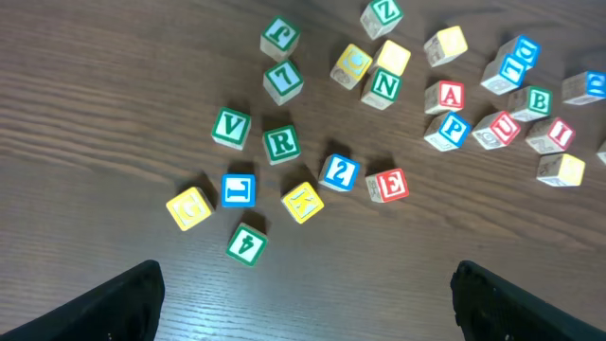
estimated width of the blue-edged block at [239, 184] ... 0.030 m
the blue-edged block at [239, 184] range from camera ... 0.287 m
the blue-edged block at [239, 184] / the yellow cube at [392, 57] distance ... 0.207 m
